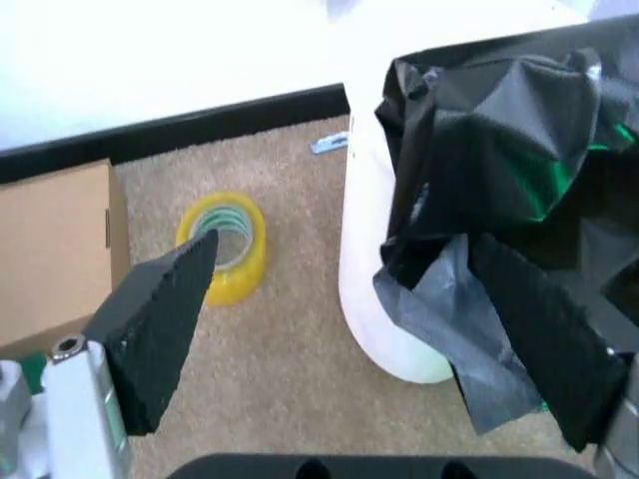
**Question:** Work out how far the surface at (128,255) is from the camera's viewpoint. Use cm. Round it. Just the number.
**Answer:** 46

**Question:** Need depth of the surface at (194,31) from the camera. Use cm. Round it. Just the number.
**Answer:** 46

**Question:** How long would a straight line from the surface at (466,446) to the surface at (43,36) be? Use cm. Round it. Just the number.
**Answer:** 65

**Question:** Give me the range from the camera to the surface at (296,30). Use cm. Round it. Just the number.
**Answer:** 51

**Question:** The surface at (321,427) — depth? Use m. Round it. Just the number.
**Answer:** 0.38

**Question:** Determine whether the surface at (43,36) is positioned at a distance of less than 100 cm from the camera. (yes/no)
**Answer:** yes

